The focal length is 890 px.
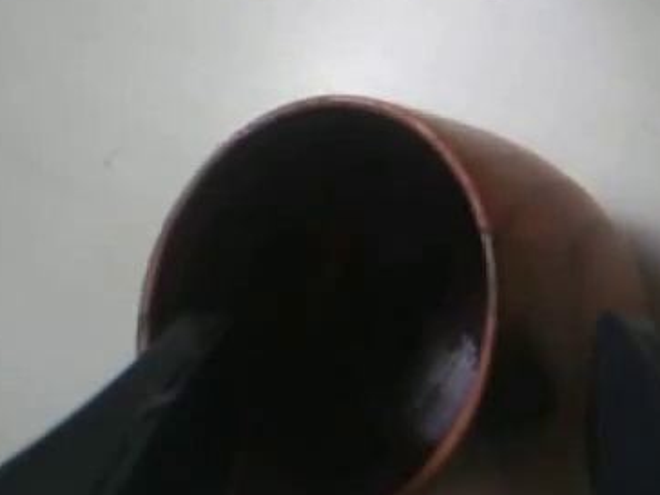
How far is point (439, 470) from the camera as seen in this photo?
0.119 metres

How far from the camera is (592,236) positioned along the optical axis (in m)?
0.146

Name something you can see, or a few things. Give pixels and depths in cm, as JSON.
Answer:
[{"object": "cup", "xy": [388, 303], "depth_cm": 19.4}]

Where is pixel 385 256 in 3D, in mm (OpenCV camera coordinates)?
(12, 2, 189)

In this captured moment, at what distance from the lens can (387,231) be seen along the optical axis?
0.185m

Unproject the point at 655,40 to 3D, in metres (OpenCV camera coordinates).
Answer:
(0.073, -0.046, 0.191)

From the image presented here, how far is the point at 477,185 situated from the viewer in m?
0.125

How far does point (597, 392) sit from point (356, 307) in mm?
80

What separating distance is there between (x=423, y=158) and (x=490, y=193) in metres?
0.040

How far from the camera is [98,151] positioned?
296mm

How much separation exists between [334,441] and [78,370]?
13.0cm

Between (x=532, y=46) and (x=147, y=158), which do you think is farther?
(x=147, y=158)

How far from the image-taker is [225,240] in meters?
0.164

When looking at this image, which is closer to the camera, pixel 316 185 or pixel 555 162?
pixel 316 185

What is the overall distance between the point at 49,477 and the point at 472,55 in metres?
0.163

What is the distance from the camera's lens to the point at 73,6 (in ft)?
1.051

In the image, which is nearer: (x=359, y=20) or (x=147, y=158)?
(x=359, y=20)

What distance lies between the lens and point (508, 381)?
0.395 feet
